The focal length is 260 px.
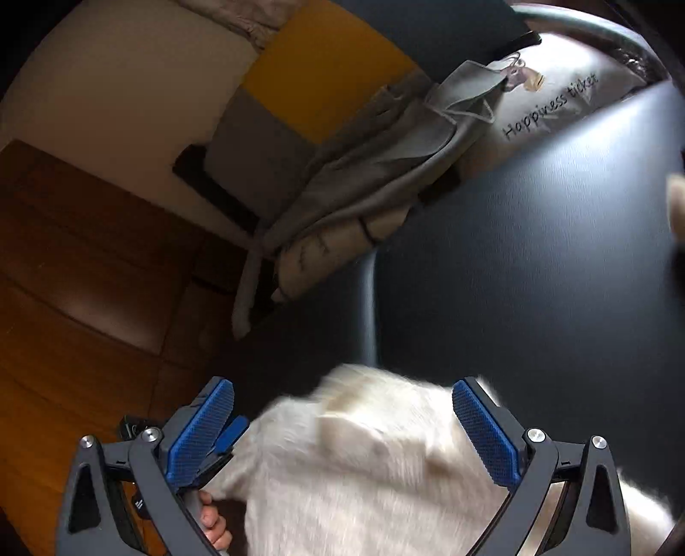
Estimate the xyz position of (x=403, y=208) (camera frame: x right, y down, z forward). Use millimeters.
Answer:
(107, -153, 438)

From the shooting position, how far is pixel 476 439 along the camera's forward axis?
0.270ft

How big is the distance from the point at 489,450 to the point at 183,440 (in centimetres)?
10.4

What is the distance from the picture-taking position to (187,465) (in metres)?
0.061

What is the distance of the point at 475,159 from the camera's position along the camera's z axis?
0.347 metres

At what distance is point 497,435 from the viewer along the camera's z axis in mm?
67

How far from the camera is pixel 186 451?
0.063 metres

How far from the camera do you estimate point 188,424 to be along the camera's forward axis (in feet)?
0.230

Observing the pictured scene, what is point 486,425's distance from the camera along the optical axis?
0.250ft

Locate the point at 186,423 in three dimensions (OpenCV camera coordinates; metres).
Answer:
(-0.054, 0.044, 0.070)

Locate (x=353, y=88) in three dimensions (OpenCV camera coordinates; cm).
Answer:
(2.6, -51.0, 49.7)

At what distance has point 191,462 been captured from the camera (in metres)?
0.064

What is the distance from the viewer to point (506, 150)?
0.306m
